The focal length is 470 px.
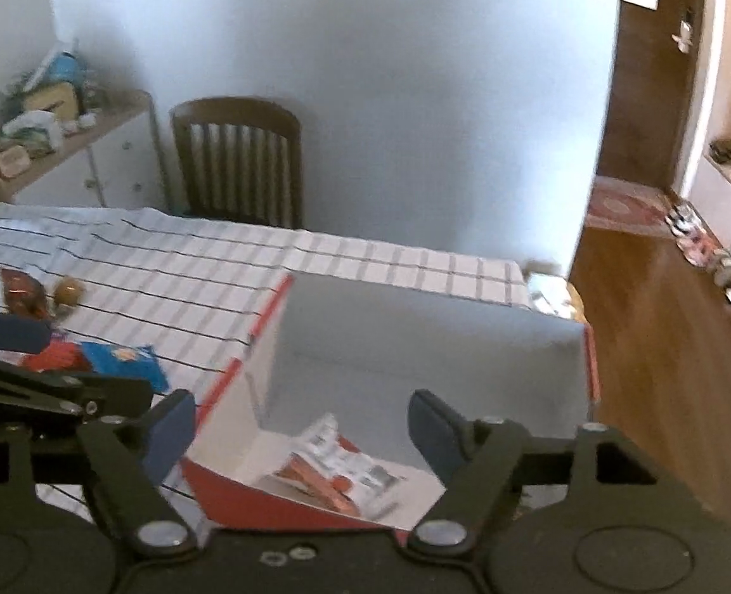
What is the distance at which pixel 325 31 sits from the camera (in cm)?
106.5

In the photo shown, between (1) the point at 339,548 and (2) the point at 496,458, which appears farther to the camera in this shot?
(2) the point at 496,458

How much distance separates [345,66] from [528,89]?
47.2 centimetres

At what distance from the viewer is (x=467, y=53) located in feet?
3.408

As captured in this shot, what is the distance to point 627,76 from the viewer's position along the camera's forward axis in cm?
224.5

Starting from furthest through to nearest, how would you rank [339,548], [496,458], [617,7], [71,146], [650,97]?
[650,97], [71,146], [617,7], [496,458], [339,548]

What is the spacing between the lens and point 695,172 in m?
2.309

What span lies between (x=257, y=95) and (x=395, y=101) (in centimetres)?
38.5

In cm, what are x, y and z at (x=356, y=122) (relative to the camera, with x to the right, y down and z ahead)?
(-1.6, -46.7, 121.1)

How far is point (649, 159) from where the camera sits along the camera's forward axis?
99.21 inches

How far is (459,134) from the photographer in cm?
117.7

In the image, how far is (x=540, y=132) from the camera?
112.6 centimetres

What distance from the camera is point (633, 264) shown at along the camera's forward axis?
201.3 centimetres

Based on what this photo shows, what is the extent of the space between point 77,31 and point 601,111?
1.563 meters

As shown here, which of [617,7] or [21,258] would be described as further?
[617,7]

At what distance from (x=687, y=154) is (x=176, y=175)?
9.201 feet

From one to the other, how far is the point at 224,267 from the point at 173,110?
0.867 meters

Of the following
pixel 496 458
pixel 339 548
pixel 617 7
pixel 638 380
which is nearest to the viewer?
pixel 339 548

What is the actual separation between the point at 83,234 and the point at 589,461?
805 mm

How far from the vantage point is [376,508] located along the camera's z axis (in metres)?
0.344

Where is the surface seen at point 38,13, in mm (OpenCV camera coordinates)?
(-999, -909, 1022)

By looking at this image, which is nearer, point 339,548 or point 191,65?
point 339,548

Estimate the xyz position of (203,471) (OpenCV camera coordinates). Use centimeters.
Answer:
(-10.0, 11.2, 27.3)
